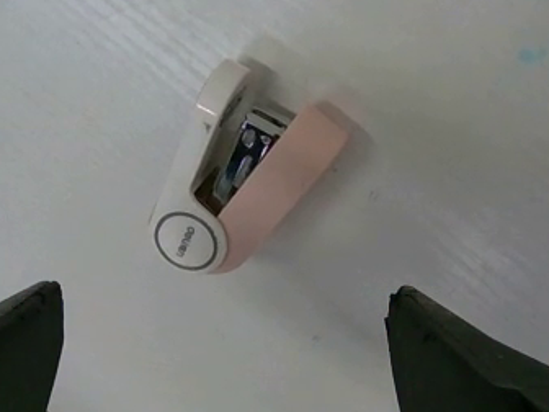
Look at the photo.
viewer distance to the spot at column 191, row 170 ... 7.3 inches
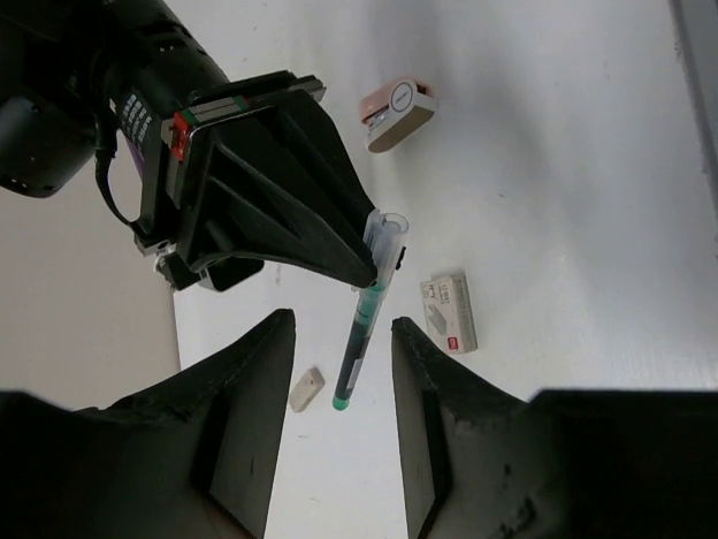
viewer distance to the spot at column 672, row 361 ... 9.2 inches
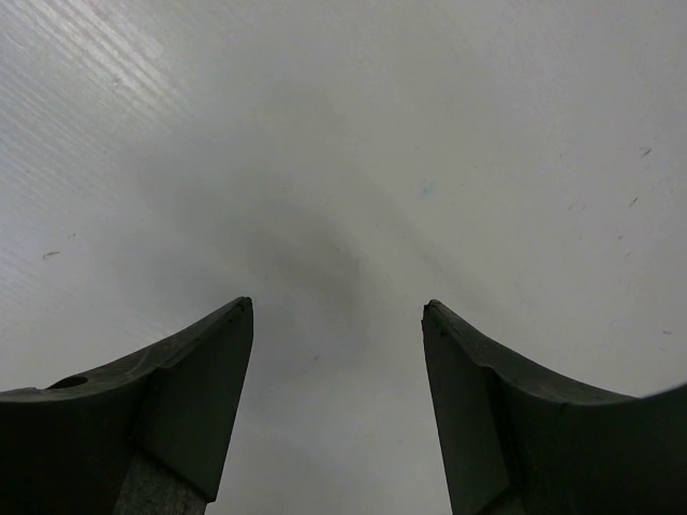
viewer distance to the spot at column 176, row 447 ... 3.4 inches
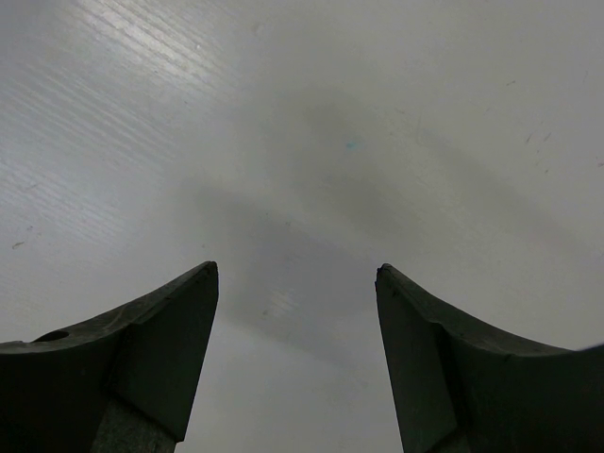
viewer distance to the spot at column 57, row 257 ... 8.2 inches
